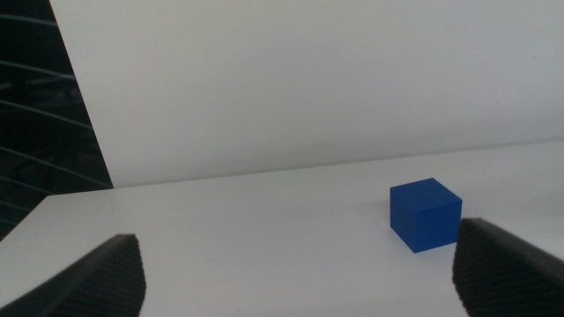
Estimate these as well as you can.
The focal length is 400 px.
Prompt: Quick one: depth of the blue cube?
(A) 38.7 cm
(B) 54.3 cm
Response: A

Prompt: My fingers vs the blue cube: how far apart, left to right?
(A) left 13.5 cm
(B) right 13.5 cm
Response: B

